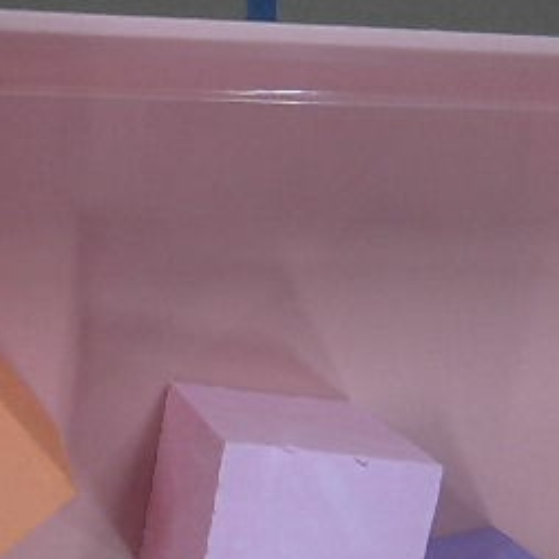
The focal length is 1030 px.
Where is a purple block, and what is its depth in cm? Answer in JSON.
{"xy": [292, 504], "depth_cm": 26.8}
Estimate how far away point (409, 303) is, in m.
0.339
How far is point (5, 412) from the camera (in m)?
0.250
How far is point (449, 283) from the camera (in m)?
0.341
